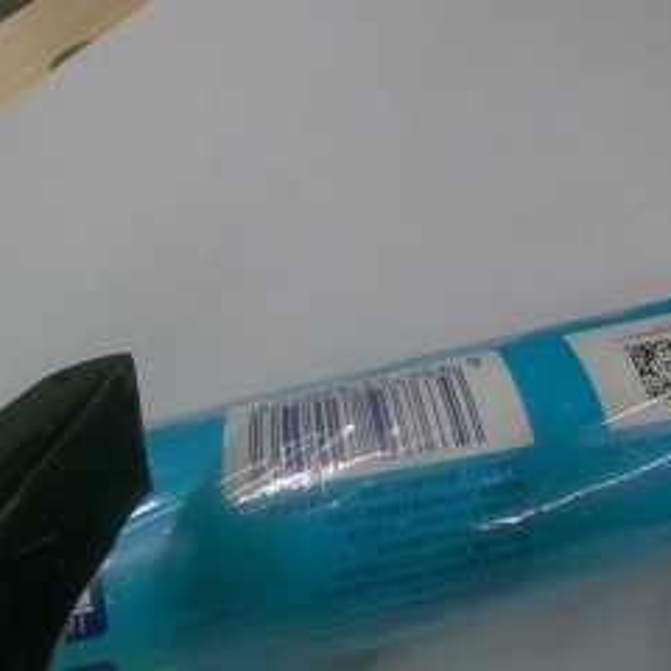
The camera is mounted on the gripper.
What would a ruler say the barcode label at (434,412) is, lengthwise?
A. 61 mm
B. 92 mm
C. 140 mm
A
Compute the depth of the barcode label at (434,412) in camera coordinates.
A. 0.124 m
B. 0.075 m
A
